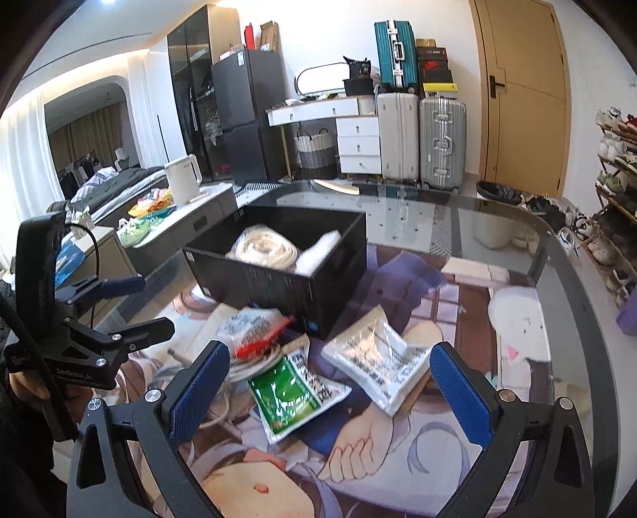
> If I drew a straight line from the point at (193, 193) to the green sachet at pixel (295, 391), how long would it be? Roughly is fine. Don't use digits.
one thousand one hundred fifty-seven millimetres
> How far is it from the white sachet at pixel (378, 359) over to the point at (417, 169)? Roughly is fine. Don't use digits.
one thousand eight hundred two millimetres
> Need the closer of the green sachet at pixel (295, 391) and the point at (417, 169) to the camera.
the green sachet at pixel (295, 391)
